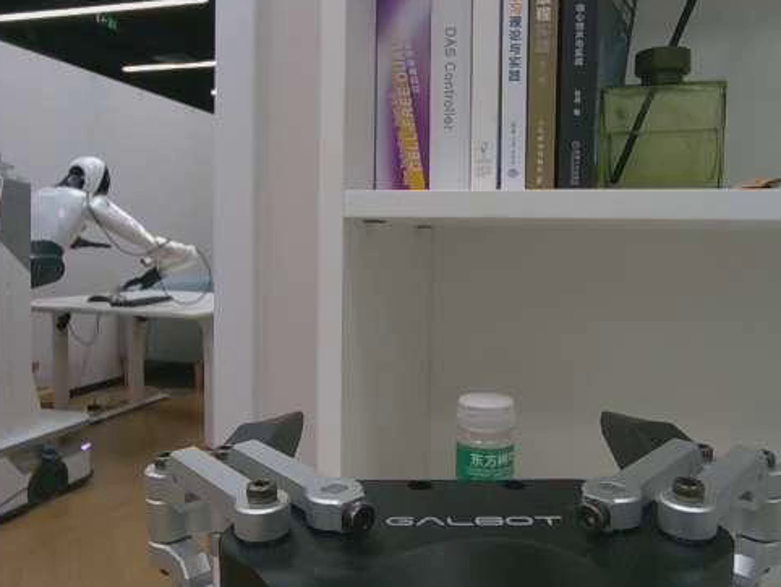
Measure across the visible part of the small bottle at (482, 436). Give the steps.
Physical span ≈ 3.8 cm
Endpoints: (457, 436), (512, 436)
Span in pixels = 512 - 457 = 55 px
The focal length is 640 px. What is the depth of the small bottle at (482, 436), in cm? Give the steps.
Distance from the camera = focal length * physical span / span in pixels = 640 * 3.8 / 55 = 44.2 cm
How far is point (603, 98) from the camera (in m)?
0.472
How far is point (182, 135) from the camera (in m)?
4.955
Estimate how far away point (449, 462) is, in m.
0.656
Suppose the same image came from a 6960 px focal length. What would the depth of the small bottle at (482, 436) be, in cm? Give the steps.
Distance from the camera = focal length * physical span / span in pixels = 6960 * 3.8 / 55 = 480.9 cm
